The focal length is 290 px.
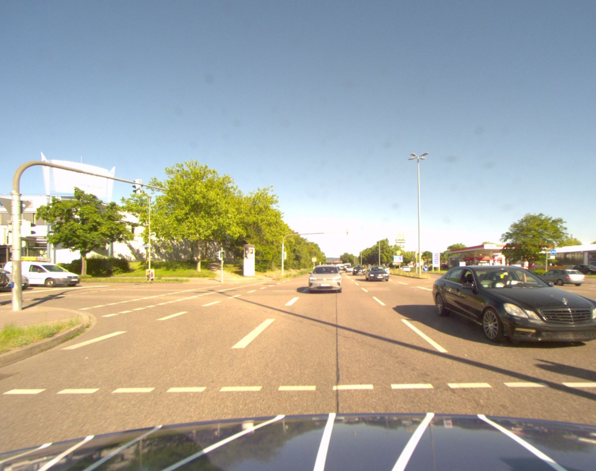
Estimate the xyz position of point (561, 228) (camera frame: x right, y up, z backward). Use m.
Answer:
(35.95, 1.13, -35.69)

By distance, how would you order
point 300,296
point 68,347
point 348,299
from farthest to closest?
point 300,296
point 348,299
point 68,347

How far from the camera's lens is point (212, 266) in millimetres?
49363

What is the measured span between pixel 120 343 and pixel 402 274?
121 feet

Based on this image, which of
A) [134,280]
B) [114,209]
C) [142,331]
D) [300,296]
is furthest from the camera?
[114,209]

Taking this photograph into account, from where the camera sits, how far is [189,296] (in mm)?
16377

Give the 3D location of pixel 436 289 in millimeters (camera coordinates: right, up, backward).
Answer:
(4122, -1588, -7986)

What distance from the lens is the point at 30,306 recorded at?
13668 millimetres

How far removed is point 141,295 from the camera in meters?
17.7

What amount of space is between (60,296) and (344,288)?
16.4 metres

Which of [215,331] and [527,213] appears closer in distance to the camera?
[215,331]

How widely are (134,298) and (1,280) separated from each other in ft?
15.4

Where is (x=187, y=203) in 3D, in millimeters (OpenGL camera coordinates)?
(-12984, 3674, -37910)

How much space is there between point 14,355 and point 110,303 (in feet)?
29.7

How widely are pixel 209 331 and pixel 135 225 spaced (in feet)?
140

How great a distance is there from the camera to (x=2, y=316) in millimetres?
11176

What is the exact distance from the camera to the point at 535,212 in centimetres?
3490

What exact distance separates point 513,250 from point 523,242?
141 inches

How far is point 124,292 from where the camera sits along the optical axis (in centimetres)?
1911

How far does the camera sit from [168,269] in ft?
134

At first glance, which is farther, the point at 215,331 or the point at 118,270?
the point at 118,270

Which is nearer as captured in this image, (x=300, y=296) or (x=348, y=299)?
(x=348, y=299)

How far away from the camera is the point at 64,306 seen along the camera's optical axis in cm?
1358
